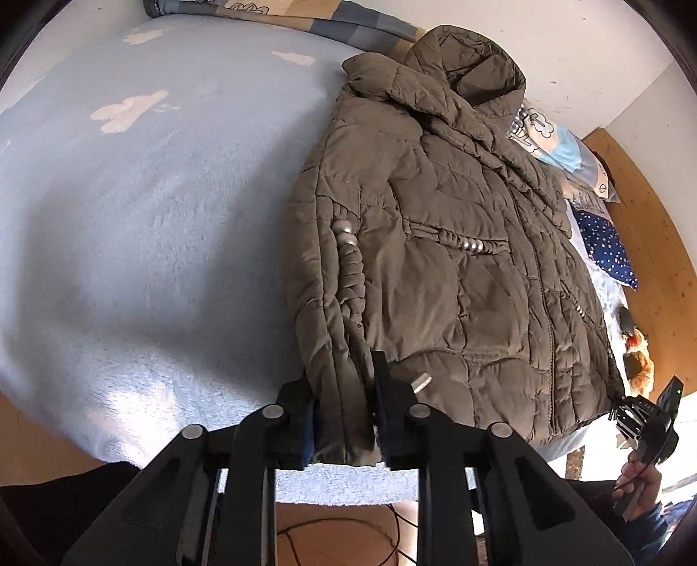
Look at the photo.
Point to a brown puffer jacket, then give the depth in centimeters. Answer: (436, 261), 17.2 cm
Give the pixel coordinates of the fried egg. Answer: Fried egg not found.
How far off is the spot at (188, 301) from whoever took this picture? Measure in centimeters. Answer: 12.8 cm.
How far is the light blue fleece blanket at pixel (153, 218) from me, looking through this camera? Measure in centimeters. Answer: 13.4 cm.
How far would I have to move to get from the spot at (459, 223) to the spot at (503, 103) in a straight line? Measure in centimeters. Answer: 48.2 cm.
